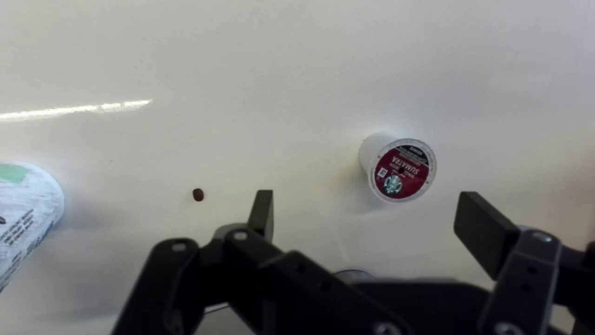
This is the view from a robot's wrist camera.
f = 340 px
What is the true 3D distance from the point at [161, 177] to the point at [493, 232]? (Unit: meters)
0.22 m.
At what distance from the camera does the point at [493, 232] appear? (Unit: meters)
0.13 m.
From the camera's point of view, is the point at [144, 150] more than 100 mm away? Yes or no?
Yes.
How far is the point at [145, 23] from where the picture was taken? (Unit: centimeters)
23 cm.
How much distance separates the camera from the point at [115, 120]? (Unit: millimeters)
244 mm.
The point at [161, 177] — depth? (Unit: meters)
0.26 m.
